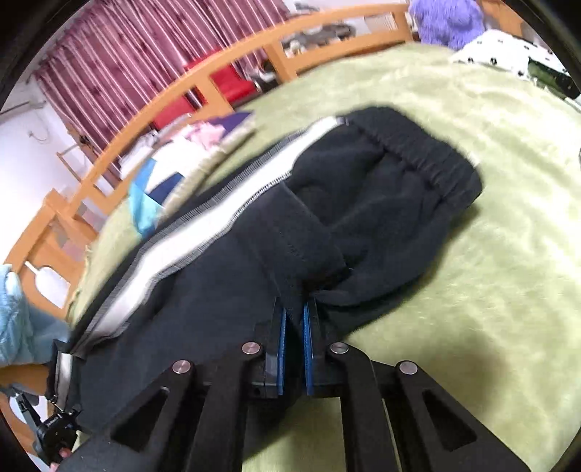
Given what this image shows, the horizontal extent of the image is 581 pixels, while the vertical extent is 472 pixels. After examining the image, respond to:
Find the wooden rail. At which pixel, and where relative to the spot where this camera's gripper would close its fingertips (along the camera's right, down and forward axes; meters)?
(210, 93), offset (-0.297, -0.580, 0.481)

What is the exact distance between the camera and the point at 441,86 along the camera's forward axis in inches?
11.32

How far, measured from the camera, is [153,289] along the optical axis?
0.702 feet

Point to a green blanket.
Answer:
(490,272)

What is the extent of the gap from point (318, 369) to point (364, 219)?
10.1 cm

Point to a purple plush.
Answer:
(446, 17)

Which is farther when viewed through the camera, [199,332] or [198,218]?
[198,218]

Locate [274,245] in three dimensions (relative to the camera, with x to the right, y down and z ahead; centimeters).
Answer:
(-1.4, -0.1, 15.6)

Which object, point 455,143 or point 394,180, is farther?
point 455,143

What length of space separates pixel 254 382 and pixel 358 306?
7.8cm

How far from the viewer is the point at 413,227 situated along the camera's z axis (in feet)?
0.416

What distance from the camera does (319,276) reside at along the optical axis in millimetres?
128

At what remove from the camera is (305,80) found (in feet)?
1.962

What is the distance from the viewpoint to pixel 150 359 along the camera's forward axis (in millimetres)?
167

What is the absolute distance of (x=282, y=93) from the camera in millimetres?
598

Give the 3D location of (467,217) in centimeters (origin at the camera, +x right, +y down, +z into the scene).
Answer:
(14.2, -2.5, 14.3)

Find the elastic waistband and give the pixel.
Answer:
[425,156]

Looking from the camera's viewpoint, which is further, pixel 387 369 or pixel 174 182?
pixel 174 182

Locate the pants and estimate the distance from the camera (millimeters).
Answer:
[363, 218], 141 millimeters

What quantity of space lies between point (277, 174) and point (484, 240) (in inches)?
7.61

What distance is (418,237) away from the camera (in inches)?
4.86

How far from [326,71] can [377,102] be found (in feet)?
1.446
